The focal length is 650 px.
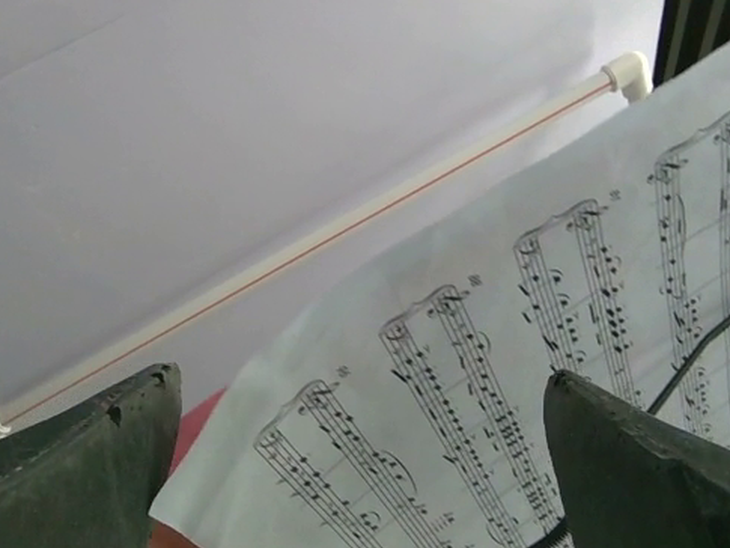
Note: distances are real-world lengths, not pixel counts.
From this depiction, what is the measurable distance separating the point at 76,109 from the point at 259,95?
16.2 centimetres

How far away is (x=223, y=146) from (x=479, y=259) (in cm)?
51.8

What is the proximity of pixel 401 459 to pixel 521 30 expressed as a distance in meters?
0.648

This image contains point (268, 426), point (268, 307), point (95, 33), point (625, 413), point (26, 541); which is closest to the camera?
point (26, 541)

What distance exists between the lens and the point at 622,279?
183 mm

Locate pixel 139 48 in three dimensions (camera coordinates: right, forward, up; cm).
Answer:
(-18.1, 52.9, 18.1)

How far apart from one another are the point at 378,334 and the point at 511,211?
1.70 inches

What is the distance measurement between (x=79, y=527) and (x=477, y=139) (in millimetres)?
770

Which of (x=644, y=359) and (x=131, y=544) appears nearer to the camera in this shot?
(x=131, y=544)

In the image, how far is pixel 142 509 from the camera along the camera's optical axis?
0.397 feet

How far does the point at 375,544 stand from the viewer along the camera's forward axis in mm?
191

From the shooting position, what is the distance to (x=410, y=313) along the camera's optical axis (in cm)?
15.7

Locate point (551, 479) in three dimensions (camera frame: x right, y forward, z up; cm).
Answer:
(6.4, 21.8, -7.0)

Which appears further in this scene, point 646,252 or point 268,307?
point 268,307

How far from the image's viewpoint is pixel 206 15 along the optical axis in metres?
0.539

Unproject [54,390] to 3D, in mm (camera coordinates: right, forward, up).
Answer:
(-365, 760, -138)

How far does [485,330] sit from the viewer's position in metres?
0.170

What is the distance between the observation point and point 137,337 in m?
0.764

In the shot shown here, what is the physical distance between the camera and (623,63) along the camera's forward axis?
806 mm

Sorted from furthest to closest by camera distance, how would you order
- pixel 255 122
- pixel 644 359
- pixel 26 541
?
1. pixel 255 122
2. pixel 644 359
3. pixel 26 541

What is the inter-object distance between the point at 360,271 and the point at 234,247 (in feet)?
2.009

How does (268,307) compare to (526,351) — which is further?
(268,307)

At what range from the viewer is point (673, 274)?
0.191 metres
